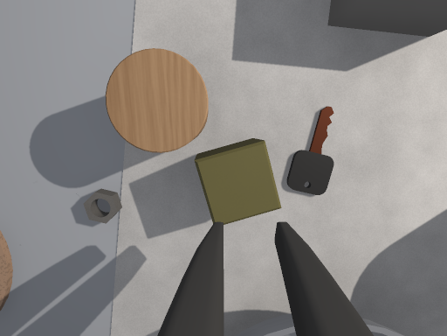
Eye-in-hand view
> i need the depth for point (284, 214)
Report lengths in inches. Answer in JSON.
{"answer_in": 6.0}
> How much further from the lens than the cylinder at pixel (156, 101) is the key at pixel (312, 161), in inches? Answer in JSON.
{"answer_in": 2.0}
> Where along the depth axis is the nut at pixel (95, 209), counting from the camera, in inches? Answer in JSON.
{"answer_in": 5.6}
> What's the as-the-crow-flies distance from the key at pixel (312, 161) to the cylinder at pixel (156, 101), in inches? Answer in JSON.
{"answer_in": 3.7}
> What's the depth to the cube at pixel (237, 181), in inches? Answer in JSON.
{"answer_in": 4.5}
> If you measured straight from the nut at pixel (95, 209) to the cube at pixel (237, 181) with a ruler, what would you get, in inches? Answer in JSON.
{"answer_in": 3.3}
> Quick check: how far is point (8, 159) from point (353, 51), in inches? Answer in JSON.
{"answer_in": 7.9}
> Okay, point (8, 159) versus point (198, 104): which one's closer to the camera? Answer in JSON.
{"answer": "point (198, 104)"}
